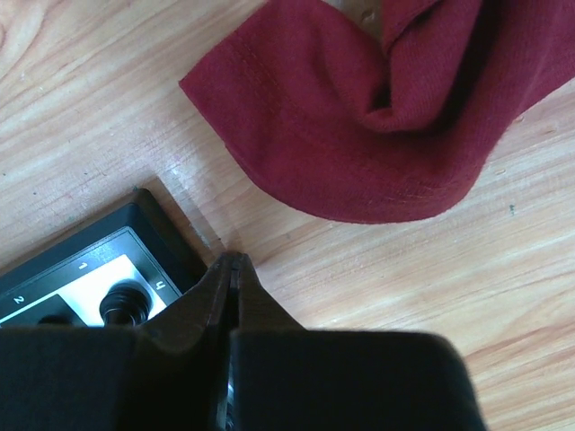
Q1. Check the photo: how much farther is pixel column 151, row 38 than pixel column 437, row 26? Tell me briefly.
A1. 0.038 m.

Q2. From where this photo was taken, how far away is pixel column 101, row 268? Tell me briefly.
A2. It's roughly 0.130 m from the lens.

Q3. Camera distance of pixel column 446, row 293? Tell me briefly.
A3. About 0.161 m.

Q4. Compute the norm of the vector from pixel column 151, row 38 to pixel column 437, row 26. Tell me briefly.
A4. About 0.083 m.

